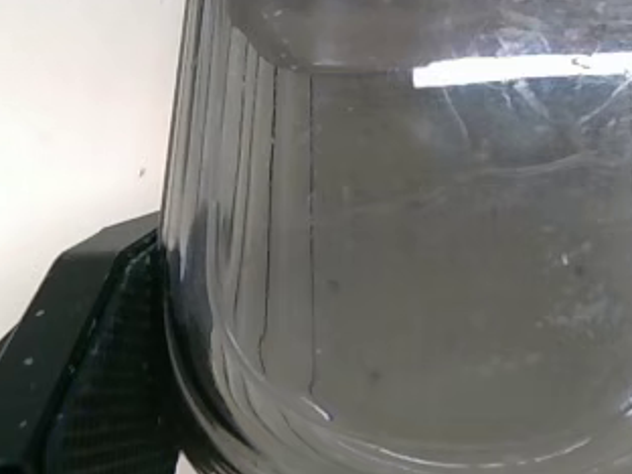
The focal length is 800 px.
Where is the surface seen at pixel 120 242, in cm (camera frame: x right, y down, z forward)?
(-2.0, 0.0, 8.6)

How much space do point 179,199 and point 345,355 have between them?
25mm

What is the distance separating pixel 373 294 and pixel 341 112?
0.065 ft

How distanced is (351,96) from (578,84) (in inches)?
0.92

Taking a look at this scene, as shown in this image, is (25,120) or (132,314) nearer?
(132,314)

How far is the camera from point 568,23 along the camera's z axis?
80 millimetres

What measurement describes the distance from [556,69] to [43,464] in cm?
5.8

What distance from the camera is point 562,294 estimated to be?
0.242 feet

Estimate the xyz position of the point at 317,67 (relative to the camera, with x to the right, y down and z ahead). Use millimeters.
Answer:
(0, -18, 85)

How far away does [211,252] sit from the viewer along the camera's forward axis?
0.08 m

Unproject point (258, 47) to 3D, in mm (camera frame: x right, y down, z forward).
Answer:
(-6, -21, 87)

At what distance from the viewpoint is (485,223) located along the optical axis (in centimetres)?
7.7

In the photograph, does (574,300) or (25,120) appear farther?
(25,120)

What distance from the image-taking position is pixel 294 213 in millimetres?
81

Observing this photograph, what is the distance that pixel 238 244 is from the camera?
8.0cm

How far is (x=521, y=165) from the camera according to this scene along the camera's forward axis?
3.04 inches

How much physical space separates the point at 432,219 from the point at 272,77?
0.02 meters

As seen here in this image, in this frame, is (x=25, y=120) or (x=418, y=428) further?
(x=25, y=120)

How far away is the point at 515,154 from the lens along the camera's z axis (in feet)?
0.26

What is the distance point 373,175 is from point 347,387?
0.070 feet

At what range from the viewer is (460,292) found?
7.6 cm
